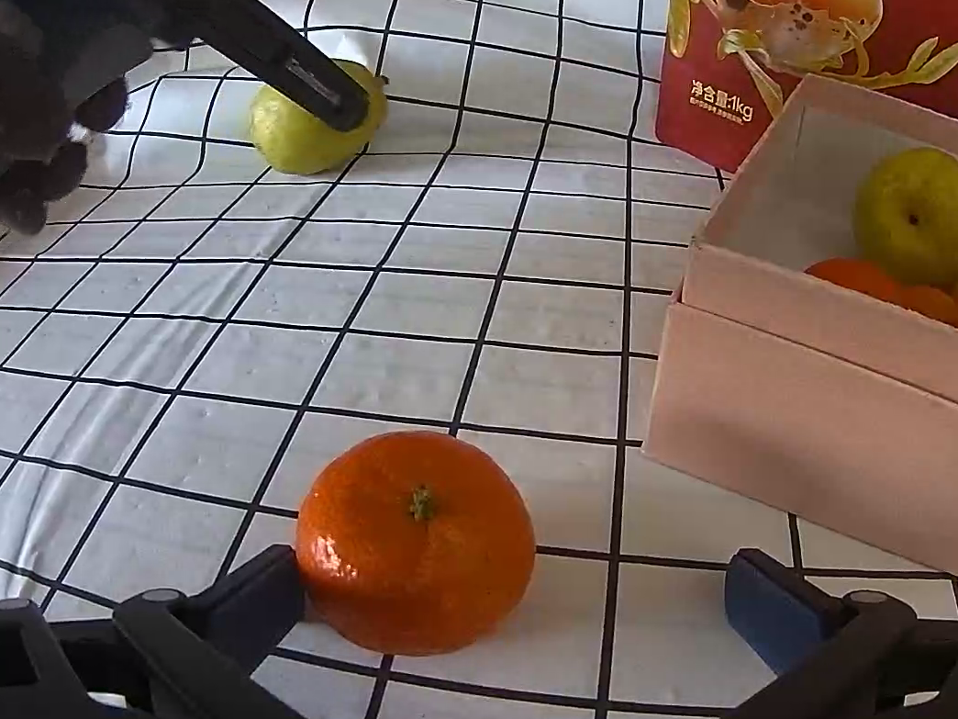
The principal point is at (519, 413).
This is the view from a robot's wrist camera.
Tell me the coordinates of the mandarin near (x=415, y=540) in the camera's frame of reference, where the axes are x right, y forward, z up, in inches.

(-0.6, 4.4, -0.9)

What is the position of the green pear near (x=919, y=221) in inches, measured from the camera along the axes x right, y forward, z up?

(6.1, 8.7, 2.6)

